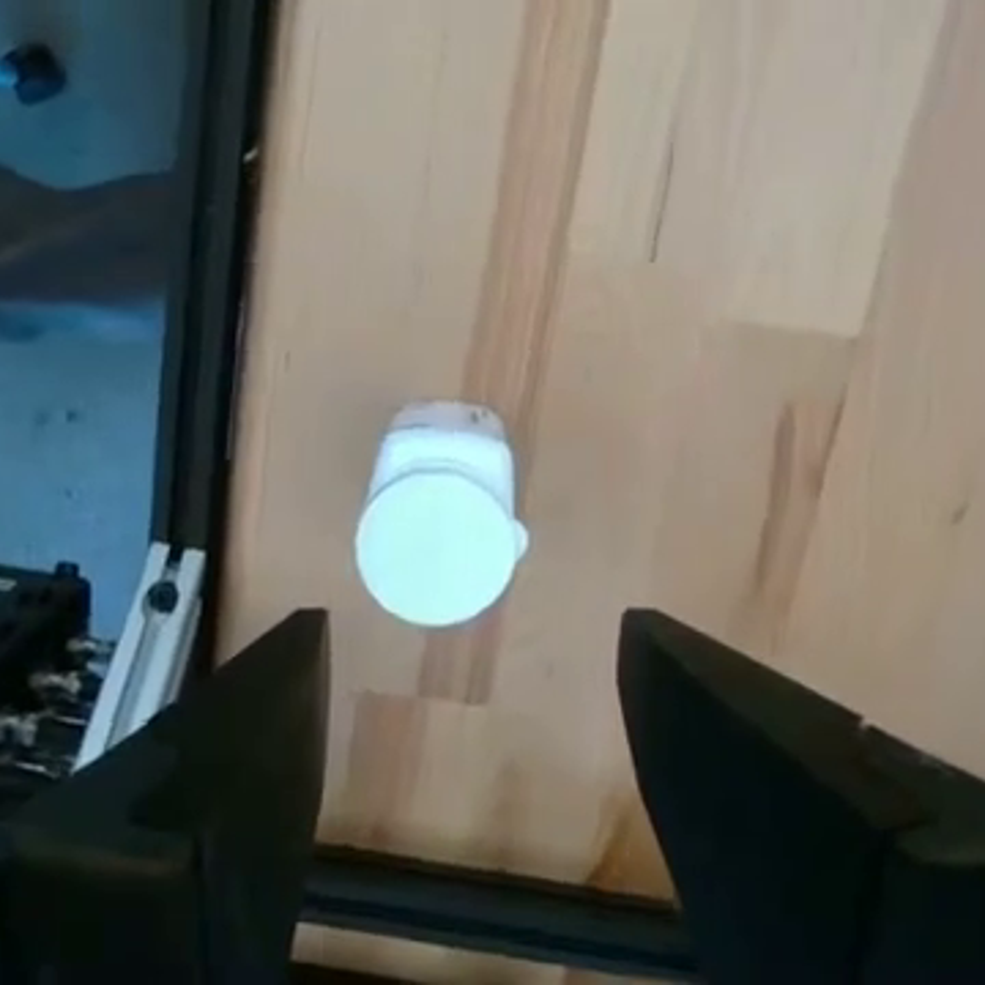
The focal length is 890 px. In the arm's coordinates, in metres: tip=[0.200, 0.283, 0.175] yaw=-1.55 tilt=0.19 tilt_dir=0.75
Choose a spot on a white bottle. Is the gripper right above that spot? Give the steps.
White bottle: pixel (439, 532)
Spot straight below the gripper: (515, 454)
Gap right in the picture ≈ -0.017 m
Gap up in the picture ≈ -0.016 m
Picture right, in the arm's axes = (cos(yaw), sin(yaw)) = (cos(-1.55), sin(-1.55)) = (0.021, -1.000)
Picture up, in the arm's axes = (-sin(yaw), cos(yaw)) = (1.000, 0.021)
Move = gap right * picture right + gap up * picture up = -0.017 * (0.021, -1.000) + (-0.016) * (1.000, 0.021) = (-0.016, 0.017) m
Target = tip + move = (0.200, 0.283) + (-0.016, 0.017) = (0.184, 0.300) m
Length of the move = sqrt((-0.016)^2 + 0.017^2) = 0.023 m
Lined up (within 0.02 m)? 0.023 >= 0.02, so no
